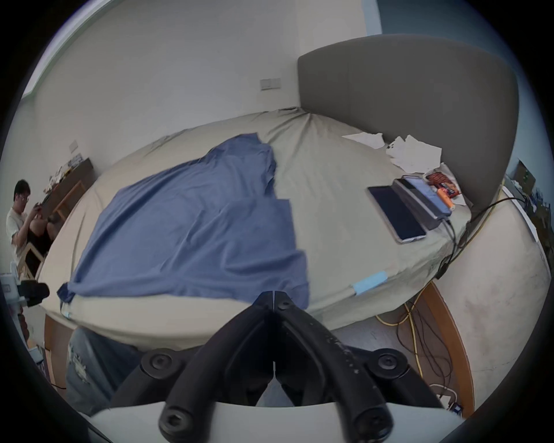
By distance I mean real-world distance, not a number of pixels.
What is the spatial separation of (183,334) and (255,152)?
19.60 inches

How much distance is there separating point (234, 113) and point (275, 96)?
0.384 metres

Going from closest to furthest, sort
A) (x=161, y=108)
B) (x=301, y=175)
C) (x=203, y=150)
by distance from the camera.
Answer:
(x=301, y=175), (x=203, y=150), (x=161, y=108)

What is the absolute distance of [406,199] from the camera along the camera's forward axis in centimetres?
28.4

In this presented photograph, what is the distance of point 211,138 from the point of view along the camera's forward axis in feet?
2.488

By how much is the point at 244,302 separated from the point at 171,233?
208mm

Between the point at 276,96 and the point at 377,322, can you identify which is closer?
the point at 377,322

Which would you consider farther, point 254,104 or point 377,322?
point 254,104

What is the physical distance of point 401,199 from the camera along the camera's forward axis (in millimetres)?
294

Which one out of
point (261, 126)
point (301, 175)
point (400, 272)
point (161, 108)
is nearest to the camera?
point (400, 272)

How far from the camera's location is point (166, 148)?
807 mm

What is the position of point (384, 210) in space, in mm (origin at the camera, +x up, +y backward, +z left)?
(22, -276, -209)

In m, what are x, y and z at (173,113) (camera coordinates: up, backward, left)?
(0.925, -1.010, 0.886)

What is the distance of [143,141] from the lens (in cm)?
105.9

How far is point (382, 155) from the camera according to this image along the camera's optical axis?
45.8 centimetres

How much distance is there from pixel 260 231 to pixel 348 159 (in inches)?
14.18

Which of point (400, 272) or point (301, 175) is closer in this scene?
point (400, 272)

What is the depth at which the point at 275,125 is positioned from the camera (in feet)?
2.532

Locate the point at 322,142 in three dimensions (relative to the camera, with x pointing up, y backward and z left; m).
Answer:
(0.293, -0.546, -0.167)

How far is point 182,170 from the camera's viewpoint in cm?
47.2

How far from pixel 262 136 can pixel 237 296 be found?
647mm

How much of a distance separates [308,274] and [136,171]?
36.67 inches

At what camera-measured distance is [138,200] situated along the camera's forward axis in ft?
1.219
